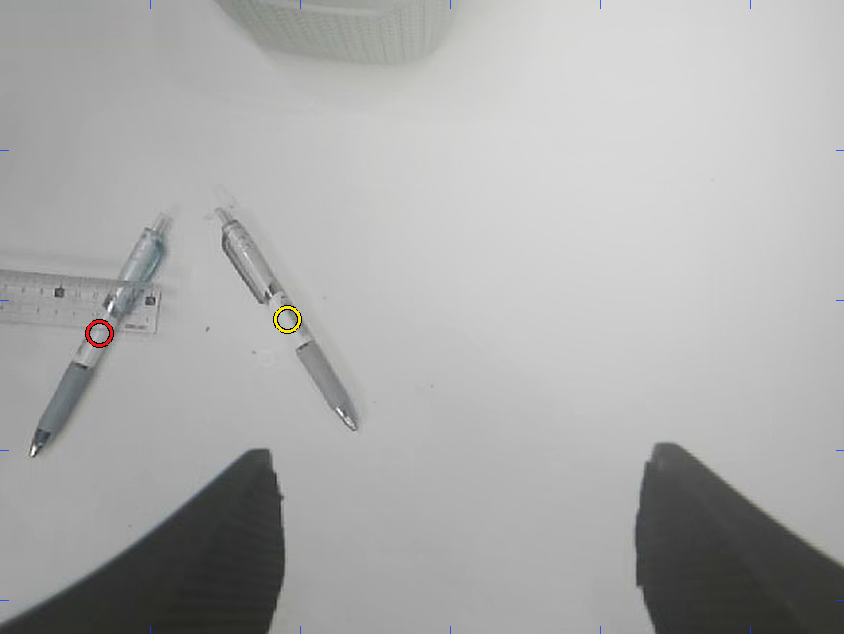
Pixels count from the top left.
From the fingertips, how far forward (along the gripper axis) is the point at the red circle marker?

Still 26.3 cm.

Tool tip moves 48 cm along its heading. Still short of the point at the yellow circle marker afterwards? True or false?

false

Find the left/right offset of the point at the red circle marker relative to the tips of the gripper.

Roughly 19.4 cm to the left.

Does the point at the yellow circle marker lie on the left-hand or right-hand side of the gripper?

Hmm, left.

